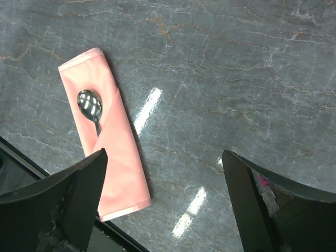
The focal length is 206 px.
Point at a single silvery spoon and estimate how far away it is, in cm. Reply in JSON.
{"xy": [90, 105], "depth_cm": 30.6}
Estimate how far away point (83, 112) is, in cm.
31.0
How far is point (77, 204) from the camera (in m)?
0.100
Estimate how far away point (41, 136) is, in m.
0.353
